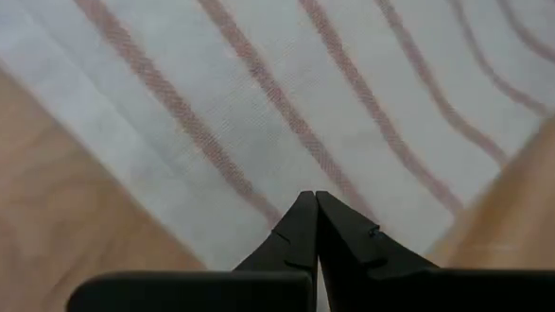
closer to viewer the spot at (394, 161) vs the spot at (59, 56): The spot at (59, 56)
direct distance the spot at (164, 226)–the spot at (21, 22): 76 mm
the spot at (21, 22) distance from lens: 91 mm
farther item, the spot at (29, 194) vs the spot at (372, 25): The spot at (372, 25)
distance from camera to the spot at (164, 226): 109 mm
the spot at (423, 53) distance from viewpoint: 139 mm
